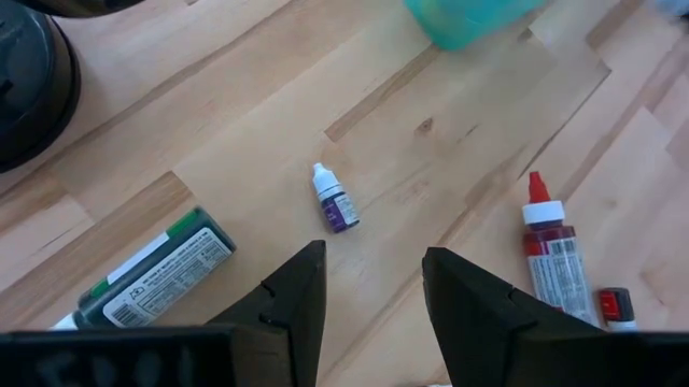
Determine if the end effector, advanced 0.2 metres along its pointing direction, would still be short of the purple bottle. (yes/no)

No.

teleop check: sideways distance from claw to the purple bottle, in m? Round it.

Left by 0.02 metres.

